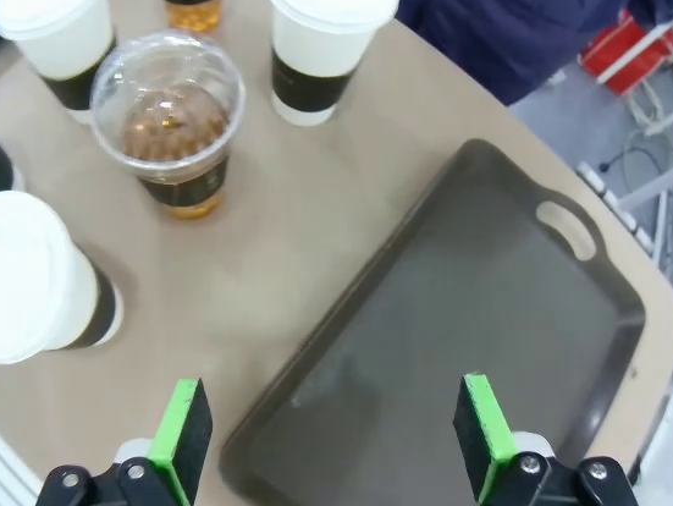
Question: I need to know if pixel (67, 450) is closer than 50 centimeters to the camera.
a: Yes b: No
Answer: a

Question: distance from pixel (641, 86) to pixel (67, 450)?
a: 279.2 centimeters b: 805.6 centimeters c: 474.3 centimeters d: 1368.4 centimeters
Answer: a

Question: what is distance of pixel (641, 86) to the camera
a: 94.4 centimeters b: 837.7 centimeters c: 195.5 centimeters d: 404.7 centimeters
Answer: c

Question: Checking: how far is pixel (1, 28) from pixel (314, 56)?
a: 65.9 centimeters b: 13.3 centimeters c: 22.7 centimeters d: 38.6 centimeters
Answer: c

Question: Estimate the true distance between pixel (353, 318) and pixel (380, 158).
a: 10.6 centimeters b: 7.3 centimeters c: 5.0 centimeters d: 15.4 centimeters
Answer: d

Question: Depth of pixel (353, 318) minus depth of pixel (1, 28)?
a: 16.3 centimeters b: 7.6 centimeters
Answer: a

